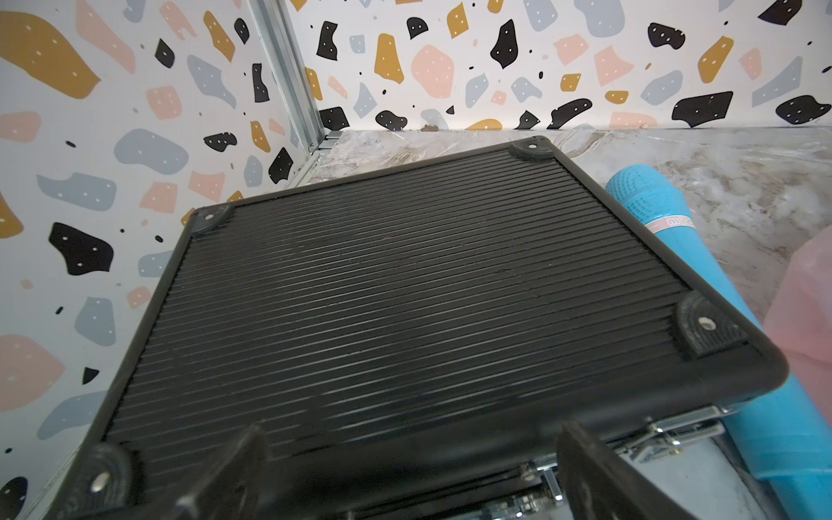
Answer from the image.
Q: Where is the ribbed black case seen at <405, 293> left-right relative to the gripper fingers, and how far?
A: 0.1 in to the left.
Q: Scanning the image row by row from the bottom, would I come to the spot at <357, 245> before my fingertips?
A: No.
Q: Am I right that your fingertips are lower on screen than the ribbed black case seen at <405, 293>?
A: Yes.
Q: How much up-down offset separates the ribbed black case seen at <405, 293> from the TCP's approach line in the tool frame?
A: 0.4 in up.
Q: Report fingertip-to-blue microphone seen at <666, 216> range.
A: 8.7 in.
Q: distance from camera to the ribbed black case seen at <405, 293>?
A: 6.0 in.
